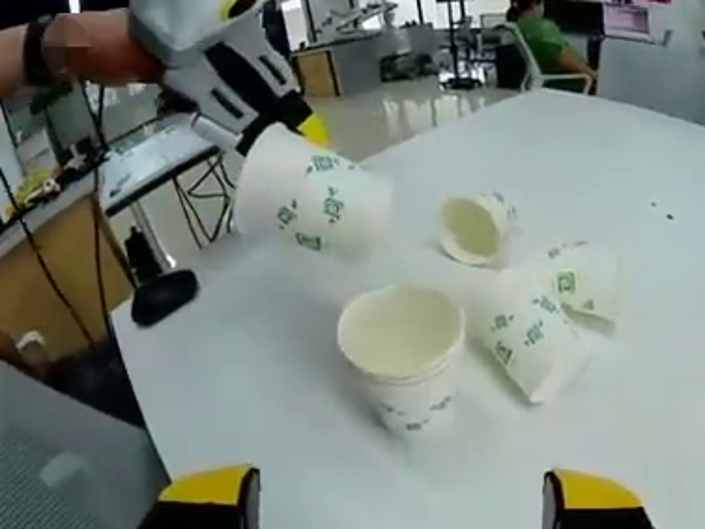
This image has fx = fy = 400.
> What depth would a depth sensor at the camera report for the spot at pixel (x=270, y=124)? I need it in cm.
23.7
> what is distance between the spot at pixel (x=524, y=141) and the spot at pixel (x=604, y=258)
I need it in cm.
45.9
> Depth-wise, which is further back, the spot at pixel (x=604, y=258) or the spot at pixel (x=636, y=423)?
spot at pixel (x=604, y=258)
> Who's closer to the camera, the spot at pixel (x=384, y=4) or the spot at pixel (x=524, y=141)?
spot at pixel (x=524, y=141)
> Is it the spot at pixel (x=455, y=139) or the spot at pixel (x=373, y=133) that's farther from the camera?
spot at pixel (x=373, y=133)
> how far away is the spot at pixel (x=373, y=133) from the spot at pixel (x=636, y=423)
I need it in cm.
305.5
